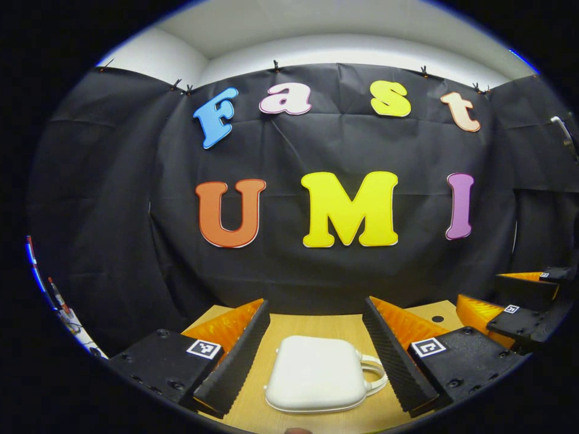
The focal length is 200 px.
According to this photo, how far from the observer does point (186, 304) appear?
2.361 feet

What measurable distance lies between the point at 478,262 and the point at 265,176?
0.955m

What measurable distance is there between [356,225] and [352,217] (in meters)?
0.033

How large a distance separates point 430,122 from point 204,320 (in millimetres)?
1269

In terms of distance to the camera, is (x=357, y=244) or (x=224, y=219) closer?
(x=357, y=244)

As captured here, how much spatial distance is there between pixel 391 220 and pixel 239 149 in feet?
2.054

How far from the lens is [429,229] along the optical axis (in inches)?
21.37

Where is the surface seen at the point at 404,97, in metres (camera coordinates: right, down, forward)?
(0.446, -0.575, 0.536)

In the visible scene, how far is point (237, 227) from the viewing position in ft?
2.224

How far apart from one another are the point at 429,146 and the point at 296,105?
1.807 ft

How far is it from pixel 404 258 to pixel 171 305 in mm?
1005

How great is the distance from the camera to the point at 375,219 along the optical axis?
58.1 centimetres

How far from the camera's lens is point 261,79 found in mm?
663

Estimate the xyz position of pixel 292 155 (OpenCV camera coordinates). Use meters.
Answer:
(0.004, -0.241, 0.635)

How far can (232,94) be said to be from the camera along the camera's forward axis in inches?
26.77

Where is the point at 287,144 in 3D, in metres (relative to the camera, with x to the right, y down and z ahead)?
(-0.013, -0.290, 0.637)

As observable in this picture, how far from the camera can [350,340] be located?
471 millimetres

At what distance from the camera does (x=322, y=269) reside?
624 millimetres

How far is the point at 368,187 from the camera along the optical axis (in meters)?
0.583
